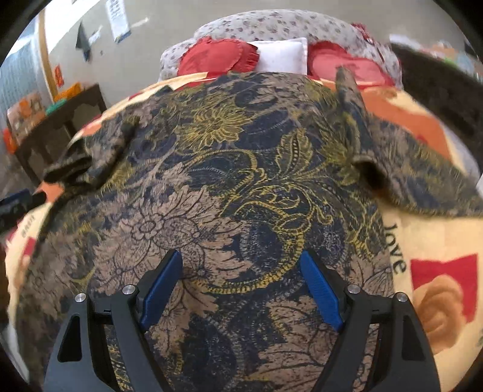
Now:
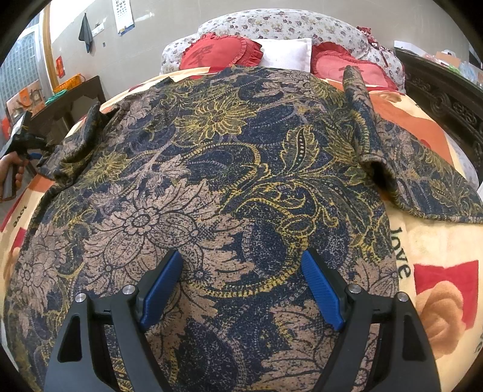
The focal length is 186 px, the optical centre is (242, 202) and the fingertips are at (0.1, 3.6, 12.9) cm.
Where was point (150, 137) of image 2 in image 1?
[152, 146]
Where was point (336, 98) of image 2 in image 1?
[330, 99]
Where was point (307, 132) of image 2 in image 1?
[300, 136]
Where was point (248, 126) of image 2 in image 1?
[244, 133]
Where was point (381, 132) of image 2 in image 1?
[375, 131]
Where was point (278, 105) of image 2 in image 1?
[273, 111]
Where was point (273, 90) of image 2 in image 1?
[268, 95]
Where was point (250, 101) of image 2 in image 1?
[246, 108]
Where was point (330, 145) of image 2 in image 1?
[324, 147]
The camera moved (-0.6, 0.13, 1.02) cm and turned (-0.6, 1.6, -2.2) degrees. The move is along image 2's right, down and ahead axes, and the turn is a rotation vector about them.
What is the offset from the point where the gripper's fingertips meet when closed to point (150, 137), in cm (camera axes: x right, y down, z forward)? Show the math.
Match in image 1: (152, 146)
Lens distortion: too large to triangulate
Depth by eye ≈ 22.0 cm
Right of the camera ≈ -12.5 cm
Down from the camera ≈ -8.8 cm
From the fingertips = (right, down, depth) - fingertips = (-12.5, -8.8, 22.0) - (0.1, 3.6, 12.9) = (-12.6, -12.4, 9.1) cm
Between the fingers? no
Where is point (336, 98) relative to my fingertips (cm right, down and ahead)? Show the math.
Match in image 1: (330, 99)
Lens distortion: too large to triangulate
Depth by eye ≈ 20.4 cm
Right of the camera ≈ 13.1 cm
Down from the camera ≈ -14.4 cm
From the fingertips = (right, down, depth) - fingertips = (13.1, -14.4, 20.4) - (0.1, 3.6, 12.9) = (13.0, -18.0, 7.5) cm
Between the fingers? no
